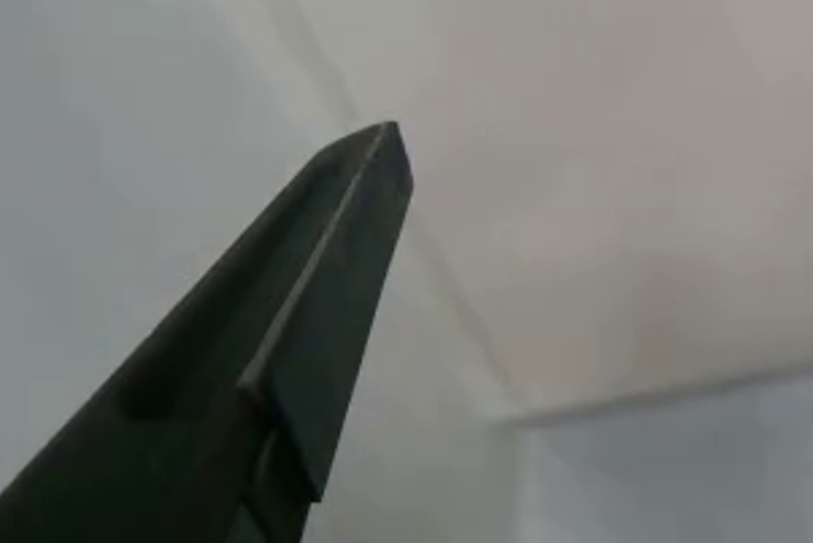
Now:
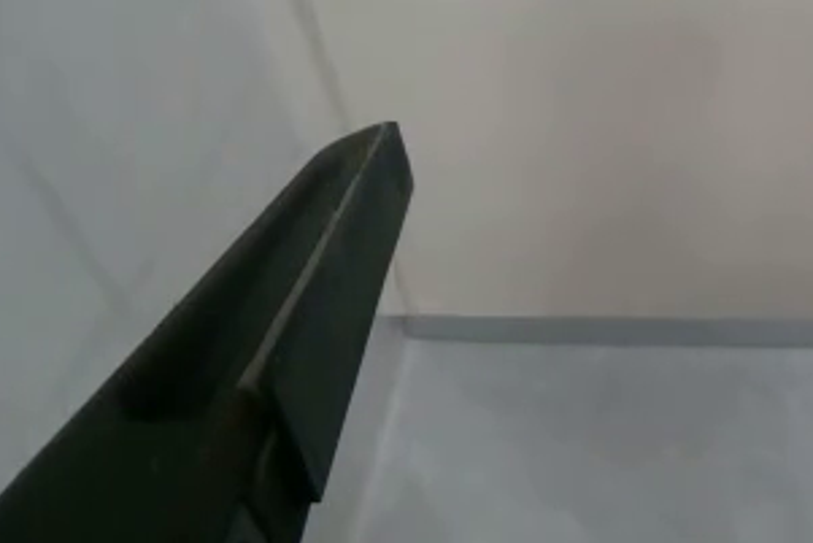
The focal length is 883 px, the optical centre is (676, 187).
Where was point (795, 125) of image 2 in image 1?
out of view
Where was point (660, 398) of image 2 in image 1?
[768, 437]
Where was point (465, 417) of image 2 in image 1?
[596, 496]
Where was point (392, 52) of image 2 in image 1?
[480, 224]
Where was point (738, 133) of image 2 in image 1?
[804, 215]
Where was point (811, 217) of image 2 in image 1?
out of view
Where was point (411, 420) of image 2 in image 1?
[548, 509]
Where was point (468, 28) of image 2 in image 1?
[546, 190]
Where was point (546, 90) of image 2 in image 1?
[625, 222]
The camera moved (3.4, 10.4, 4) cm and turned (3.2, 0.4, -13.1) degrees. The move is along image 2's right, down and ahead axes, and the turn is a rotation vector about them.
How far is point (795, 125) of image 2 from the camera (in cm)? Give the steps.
Match in image 1: out of view, so can't triangulate
Estimated depth ≈ 55.3 cm
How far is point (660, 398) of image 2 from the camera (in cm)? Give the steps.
Match in image 1: (768, 437)
Lens distortion: small
With the camera's turn undone = (768, 437) rotated by (-3.2, -0.4, 13.1) degrees = (698, 505)
Shift in y = 505 - 398 = 107 px
Pixels from centre = 505 - 187 = 318 px
Depth = (focal length × move down - pixels from centre × move ahead) / shift = (883 × 10.4 - 318 × 4) / 107 = (9183.2 - 1272) / 107 = 7911.2 / 107 = 73.9 cm
